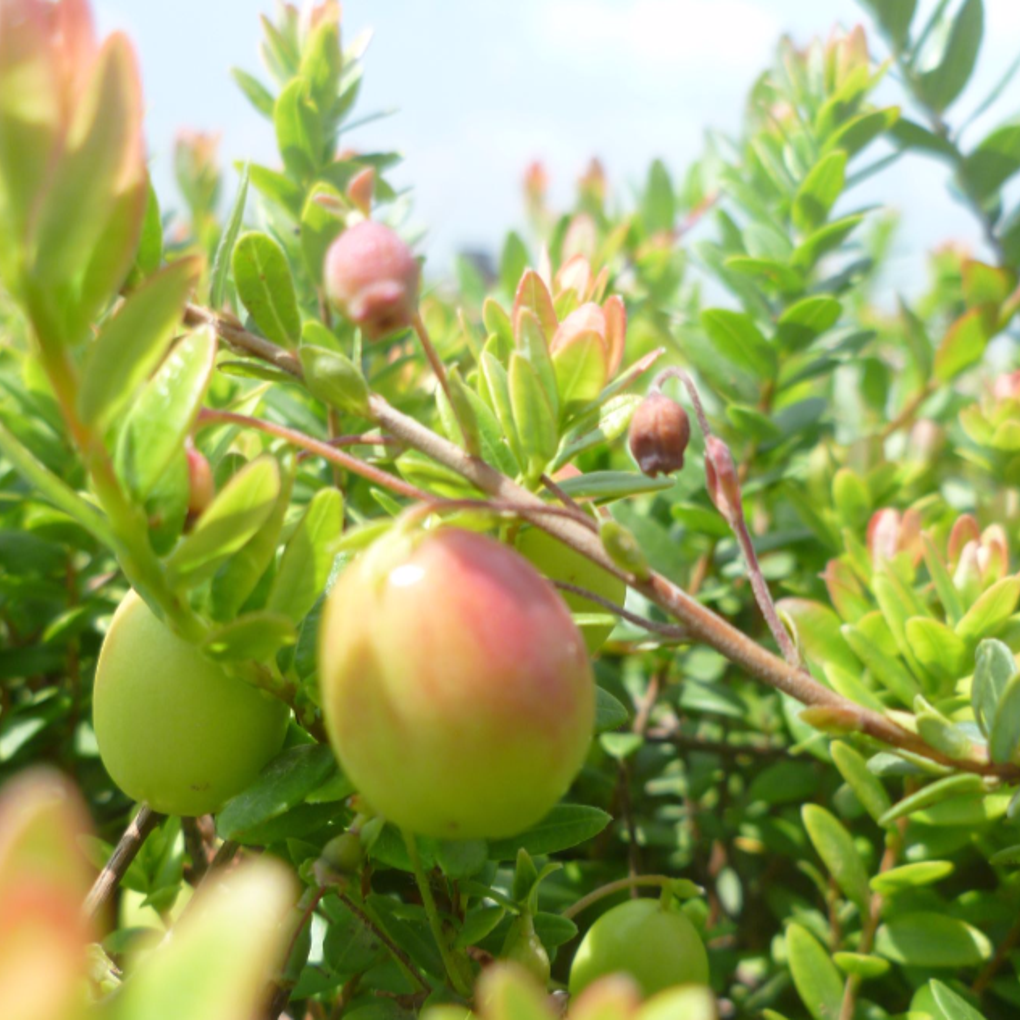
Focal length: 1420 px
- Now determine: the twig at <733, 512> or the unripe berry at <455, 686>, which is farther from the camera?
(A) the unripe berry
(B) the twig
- B
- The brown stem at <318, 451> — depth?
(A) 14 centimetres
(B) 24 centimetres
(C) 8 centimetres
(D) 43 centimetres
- C
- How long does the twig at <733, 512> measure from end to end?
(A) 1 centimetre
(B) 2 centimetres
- B
